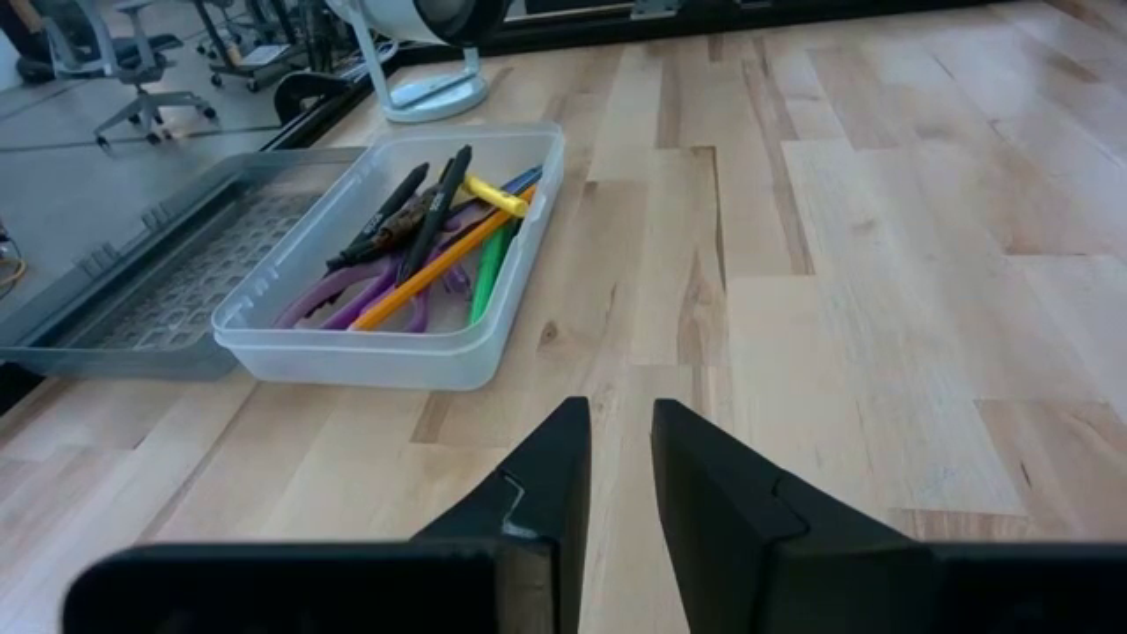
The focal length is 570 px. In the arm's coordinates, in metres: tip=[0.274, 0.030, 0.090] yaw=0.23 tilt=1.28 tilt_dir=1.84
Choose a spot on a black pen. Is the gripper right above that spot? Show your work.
Black pen: at (455, 168)
Where the gripper would land: below the image
Error right in the image: about -0.086 m
Error up in the image: about 0.259 m
Image right, in the arm's axes = (cos(yaw), sin(yaw)) = (cos(0.23), sin(0.23)) = (0.974, 0.228)
Image up, in the arm's axes = (-sin(yaw), cos(yaw)) = (-0.228, 0.974)
Move = error right * image right + error up * image up = -0.086 * (0.974, 0.228) + 0.259 * (-0.228, 0.974) = (-0.143, 0.233) m
New position = tip + move = (0.274, 0.030) + (-0.143, 0.233) = (0.131, 0.263) m
Length of the move = sqrt((-0.143)^2 + 0.233^2) = 0.273 m
Lined up (within 0.02 m)? 0.273 >= 0.02, so no
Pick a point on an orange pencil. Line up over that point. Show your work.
Orange pencil: at (419, 280)
Where the gripper would land: below the image
Error right in the image: about -0.097 m
Error up in the image: about 0.171 m
Image right, in the arm's axes = (cos(yaw), sin(yaw)) = (cos(0.23), sin(0.23)) = (0.974, 0.228)
Image up, in the arm's axes = (-sin(yaw), cos(yaw)) = (-0.228, 0.974)
Move = error right * image right + error up * image up = -0.097 * (0.974, 0.228) + 0.171 * (-0.228, 0.974) = (-0.133, 0.144) m
New position = tip + move = (0.274, 0.030) + (-0.133, 0.144) = (0.141, 0.174) m
Length of the move = sqrt((-0.133)^2 + 0.144^2) = 0.196 m
Lined up before moving (within 0.02 m)? 0.196 >= 0.02, so no
